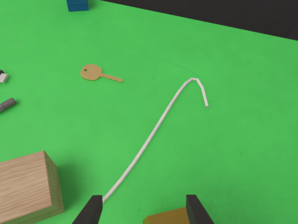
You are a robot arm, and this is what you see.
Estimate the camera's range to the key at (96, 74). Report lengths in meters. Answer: 0.286 metres
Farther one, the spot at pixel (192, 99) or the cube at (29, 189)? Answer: the spot at pixel (192, 99)
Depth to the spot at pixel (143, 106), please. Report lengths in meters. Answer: 0.273 metres
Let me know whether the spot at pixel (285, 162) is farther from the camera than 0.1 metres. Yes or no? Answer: yes
